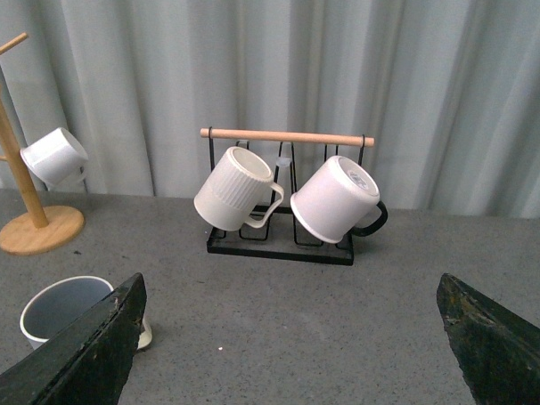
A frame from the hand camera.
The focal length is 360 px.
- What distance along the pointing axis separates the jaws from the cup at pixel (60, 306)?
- 187 mm.
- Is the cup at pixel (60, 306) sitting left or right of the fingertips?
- Left.
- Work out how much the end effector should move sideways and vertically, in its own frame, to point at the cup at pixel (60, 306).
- 213 mm to the left, 209 mm down.
